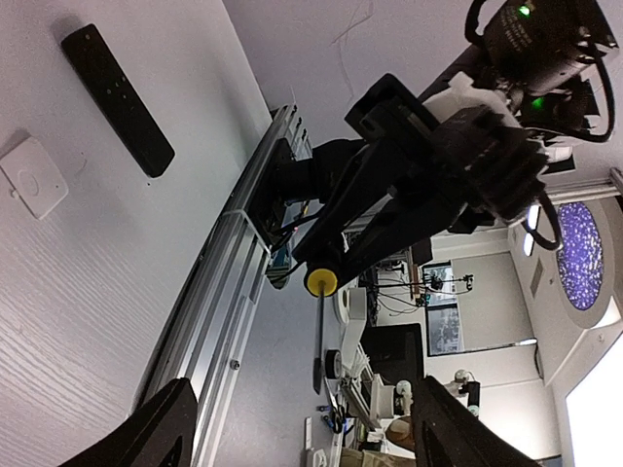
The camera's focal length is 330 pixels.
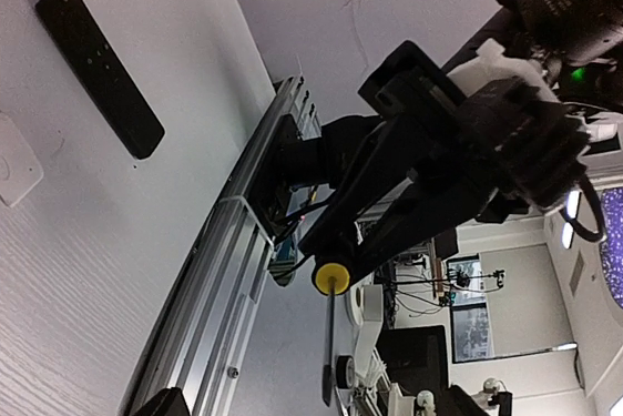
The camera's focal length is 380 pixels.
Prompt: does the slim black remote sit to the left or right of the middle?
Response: left

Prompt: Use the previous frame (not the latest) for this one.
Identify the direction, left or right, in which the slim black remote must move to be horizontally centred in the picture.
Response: right

